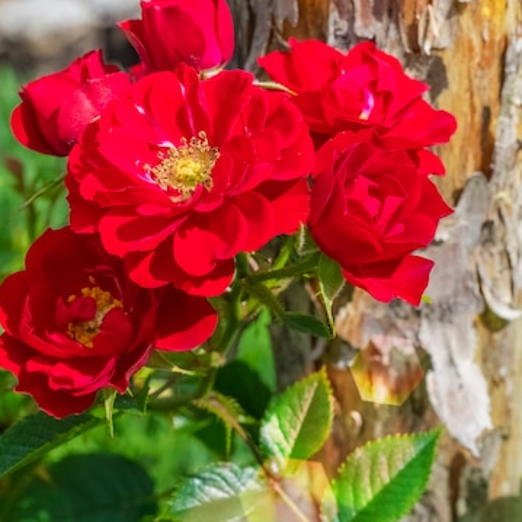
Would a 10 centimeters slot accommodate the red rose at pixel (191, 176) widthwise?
yep
